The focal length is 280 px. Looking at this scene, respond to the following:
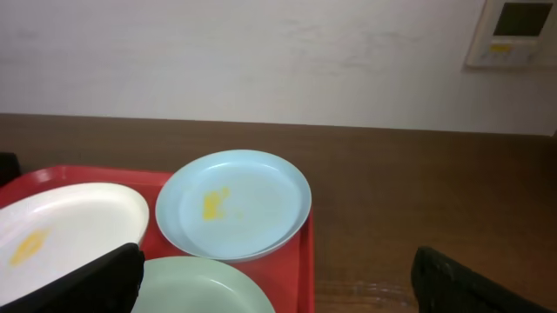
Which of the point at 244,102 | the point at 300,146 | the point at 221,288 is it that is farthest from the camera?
the point at 244,102

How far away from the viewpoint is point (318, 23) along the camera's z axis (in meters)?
0.524

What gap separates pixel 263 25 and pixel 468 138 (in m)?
0.472

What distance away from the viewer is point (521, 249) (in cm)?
32.1

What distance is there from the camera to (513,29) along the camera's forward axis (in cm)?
49.9

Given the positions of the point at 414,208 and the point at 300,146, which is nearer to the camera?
the point at 414,208

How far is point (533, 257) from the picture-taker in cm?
31.1

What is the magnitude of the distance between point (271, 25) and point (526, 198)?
1.634ft

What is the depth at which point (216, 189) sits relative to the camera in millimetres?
381

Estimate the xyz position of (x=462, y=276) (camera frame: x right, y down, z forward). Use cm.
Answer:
(4.7, 3.1, 7.1)

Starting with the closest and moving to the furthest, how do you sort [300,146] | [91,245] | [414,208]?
[91,245] → [414,208] → [300,146]

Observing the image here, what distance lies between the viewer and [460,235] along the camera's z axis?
33.9 cm

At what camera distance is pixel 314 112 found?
60.2 centimetres

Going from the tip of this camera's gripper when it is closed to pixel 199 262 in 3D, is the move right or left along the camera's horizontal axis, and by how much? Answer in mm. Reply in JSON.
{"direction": "left", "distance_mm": 73}

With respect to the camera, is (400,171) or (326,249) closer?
(326,249)

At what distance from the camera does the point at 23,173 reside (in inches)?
17.01

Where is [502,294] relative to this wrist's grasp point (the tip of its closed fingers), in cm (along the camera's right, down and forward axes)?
(5.0, -0.4, -3.3)

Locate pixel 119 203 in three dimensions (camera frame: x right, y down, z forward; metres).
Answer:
(-0.201, 0.061, 0.361)

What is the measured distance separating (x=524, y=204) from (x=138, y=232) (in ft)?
1.672

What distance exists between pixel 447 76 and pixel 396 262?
42.4 centimetres

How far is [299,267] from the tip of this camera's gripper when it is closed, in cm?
21.2

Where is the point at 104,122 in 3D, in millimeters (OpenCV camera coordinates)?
(-375, -73, 611)

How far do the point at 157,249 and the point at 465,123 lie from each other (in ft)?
2.056

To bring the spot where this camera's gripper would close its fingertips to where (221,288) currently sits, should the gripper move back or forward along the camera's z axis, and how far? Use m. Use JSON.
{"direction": "forward", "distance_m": 0.163}

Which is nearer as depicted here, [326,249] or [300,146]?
[326,249]

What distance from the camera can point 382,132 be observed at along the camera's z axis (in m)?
0.592

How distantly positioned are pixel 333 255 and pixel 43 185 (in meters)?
0.411
